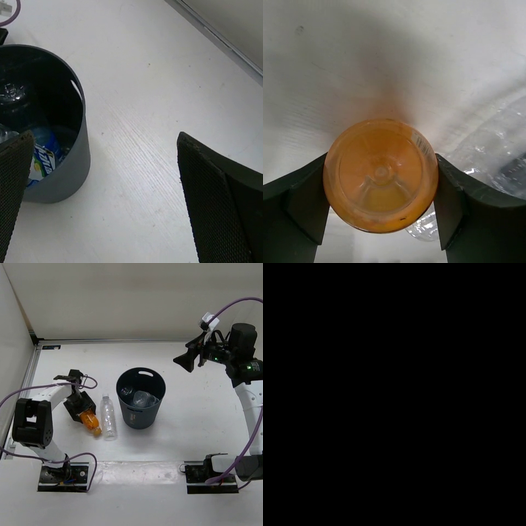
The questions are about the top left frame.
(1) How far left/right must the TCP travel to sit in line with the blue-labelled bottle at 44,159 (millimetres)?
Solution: 92 mm left.
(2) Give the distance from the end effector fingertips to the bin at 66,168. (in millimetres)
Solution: ~181 mm.
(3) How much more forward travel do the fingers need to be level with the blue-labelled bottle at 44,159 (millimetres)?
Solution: ~89 mm.
